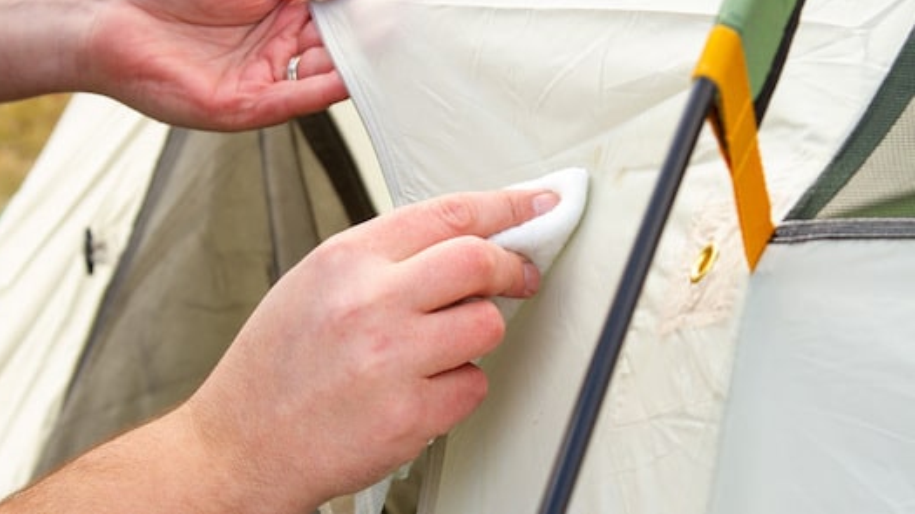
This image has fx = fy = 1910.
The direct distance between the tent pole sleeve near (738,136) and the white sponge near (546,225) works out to 0.15 meters.
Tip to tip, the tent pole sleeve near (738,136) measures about 0.14 meters.
